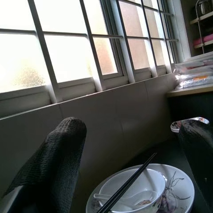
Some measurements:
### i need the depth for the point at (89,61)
64.0 cm

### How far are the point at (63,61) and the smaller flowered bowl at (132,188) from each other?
42.5 cm

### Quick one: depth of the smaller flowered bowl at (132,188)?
38.5 cm

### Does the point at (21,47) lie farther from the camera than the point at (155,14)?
nope

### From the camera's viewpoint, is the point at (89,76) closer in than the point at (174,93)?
yep

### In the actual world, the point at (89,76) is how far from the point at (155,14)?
65.1 cm

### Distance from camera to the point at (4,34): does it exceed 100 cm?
nope

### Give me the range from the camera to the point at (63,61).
58.5 cm

